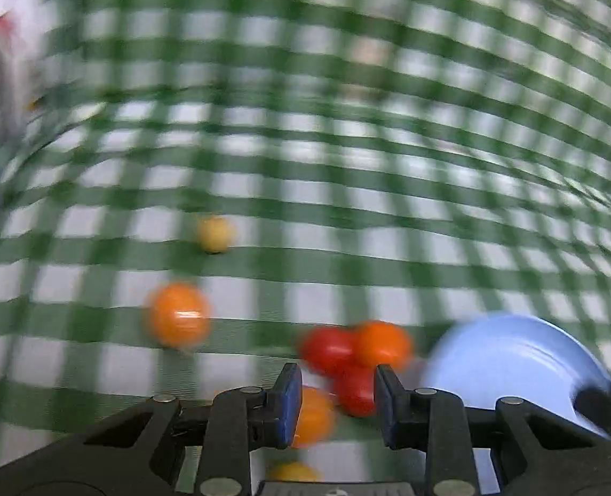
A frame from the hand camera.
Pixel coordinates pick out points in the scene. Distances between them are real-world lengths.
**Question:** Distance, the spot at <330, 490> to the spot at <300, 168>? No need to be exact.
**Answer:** 34 cm

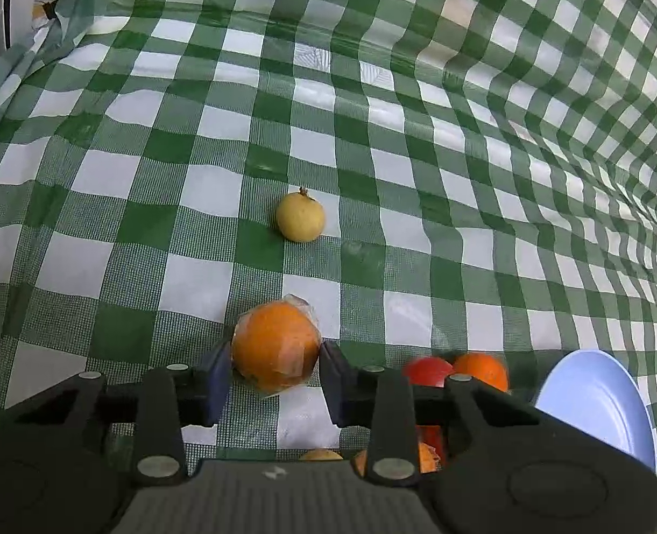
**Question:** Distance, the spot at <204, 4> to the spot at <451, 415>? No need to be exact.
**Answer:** 35 cm

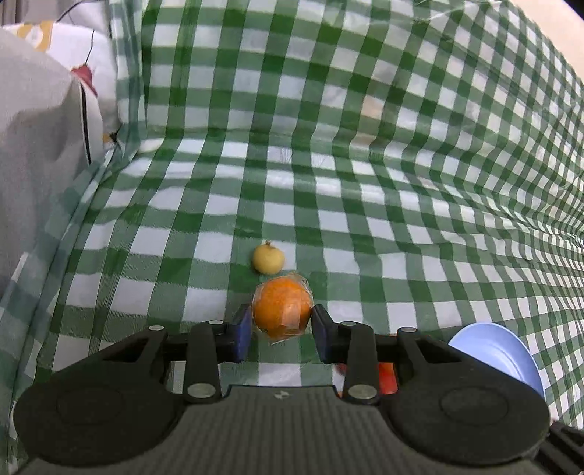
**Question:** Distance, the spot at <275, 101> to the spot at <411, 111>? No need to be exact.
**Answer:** 21 cm

